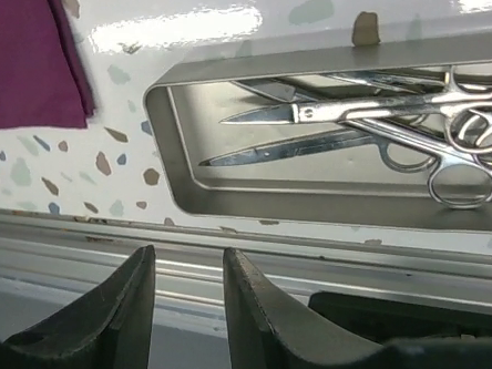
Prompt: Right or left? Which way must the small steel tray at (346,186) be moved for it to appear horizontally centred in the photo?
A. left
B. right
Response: A. left

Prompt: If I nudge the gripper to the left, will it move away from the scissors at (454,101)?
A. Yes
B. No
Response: A. Yes

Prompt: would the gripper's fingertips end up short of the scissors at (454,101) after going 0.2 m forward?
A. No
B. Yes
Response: A. No

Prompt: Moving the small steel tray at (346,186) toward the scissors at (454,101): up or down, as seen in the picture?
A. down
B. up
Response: B. up

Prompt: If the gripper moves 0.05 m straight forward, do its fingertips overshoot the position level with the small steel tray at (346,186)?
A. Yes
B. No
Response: B. No

